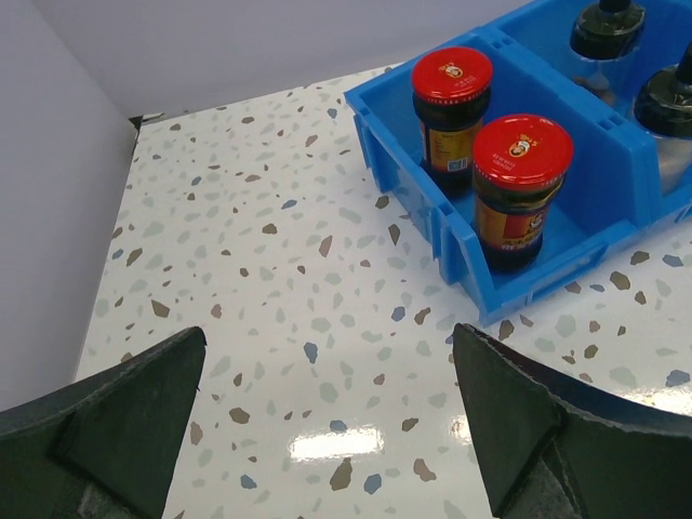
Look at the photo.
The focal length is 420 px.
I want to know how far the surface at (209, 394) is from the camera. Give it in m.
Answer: Close to 0.393 m.
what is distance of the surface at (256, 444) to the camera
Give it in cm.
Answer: Its depth is about 36.1 cm.
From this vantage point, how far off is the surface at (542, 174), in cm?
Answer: The camera is 27.5 cm from the surface at (542, 174).
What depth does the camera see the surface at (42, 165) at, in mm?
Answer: That's 481 mm.
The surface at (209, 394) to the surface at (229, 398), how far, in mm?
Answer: Best guess: 22 mm.
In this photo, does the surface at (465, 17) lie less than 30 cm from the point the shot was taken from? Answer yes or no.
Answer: no
